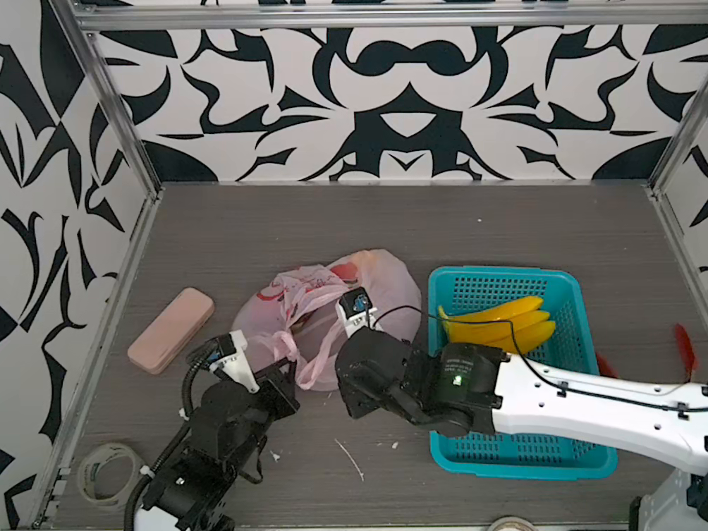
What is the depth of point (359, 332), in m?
0.56
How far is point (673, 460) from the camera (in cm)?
44.8
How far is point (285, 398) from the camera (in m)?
0.72
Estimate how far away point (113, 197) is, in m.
1.11
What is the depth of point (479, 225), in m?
1.19
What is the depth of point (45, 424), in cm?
88.8
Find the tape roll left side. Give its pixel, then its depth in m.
(97, 454), 0.814 m
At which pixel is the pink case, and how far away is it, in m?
(157, 345), 0.944 m
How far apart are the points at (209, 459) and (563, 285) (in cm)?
64.5
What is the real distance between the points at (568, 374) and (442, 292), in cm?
47.1
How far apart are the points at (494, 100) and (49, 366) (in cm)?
97.7
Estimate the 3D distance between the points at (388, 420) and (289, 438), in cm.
16.5
